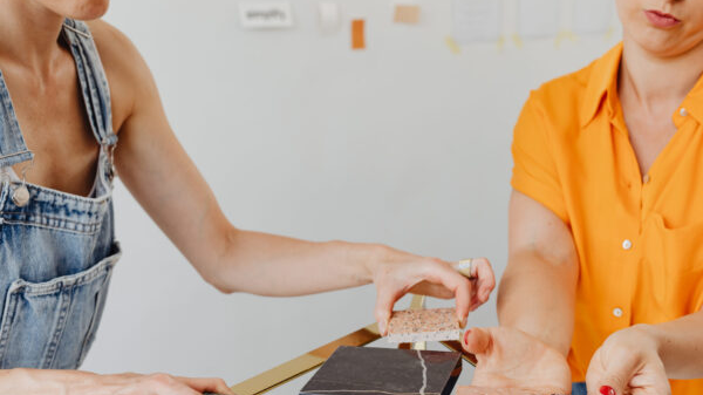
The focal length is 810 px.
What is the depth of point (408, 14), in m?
2.66
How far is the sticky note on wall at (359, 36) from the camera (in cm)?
258.4
